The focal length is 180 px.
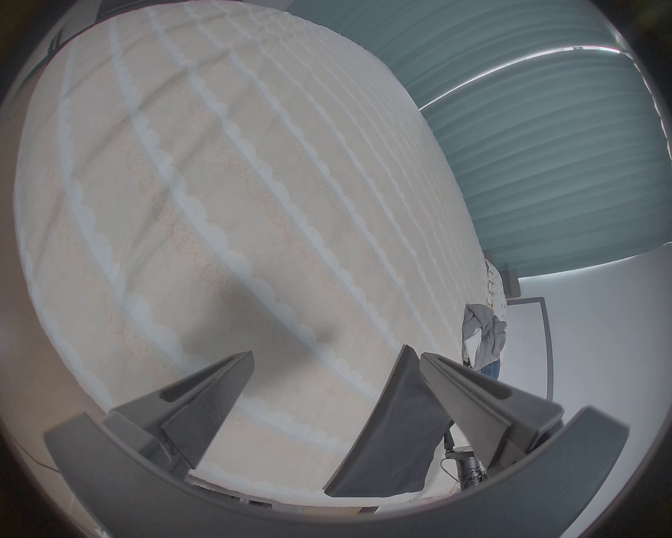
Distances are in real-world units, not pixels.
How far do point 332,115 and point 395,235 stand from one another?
0.728ft

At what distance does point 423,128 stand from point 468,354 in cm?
97.2

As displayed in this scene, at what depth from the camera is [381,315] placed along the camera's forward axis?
234 mm

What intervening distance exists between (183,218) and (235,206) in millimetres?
43

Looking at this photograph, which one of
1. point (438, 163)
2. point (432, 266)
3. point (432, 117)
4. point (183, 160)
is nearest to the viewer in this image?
point (183, 160)

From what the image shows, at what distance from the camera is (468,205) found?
4.059 ft

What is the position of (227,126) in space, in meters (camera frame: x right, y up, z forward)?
(-0.105, 0.141, 0.134)

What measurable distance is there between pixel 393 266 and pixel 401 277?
0.083 feet

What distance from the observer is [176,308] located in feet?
0.325

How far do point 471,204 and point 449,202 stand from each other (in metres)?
0.932

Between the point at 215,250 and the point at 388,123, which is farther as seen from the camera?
the point at 388,123

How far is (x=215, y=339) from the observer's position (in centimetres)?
11.3

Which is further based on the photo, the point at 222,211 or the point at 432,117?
the point at 432,117

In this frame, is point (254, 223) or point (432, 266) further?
point (432, 266)

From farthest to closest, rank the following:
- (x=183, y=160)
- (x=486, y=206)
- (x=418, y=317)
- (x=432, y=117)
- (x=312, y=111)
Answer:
1. (x=486, y=206)
2. (x=432, y=117)
3. (x=418, y=317)
4. (x=312, y=111)
5. (x=183, y=160)

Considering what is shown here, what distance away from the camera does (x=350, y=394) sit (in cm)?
18.3

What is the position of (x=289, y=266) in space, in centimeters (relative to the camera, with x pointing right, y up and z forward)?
(-4.1, 0.2, 16.3)

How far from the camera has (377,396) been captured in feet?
0.690

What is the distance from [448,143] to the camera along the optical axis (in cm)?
102.9

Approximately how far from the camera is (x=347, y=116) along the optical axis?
10.43 inches

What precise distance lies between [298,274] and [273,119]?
18.2 cm

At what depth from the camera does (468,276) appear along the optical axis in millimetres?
626

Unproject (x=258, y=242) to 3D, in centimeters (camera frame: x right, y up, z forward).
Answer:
(-6.4, 2.3, 14.7)
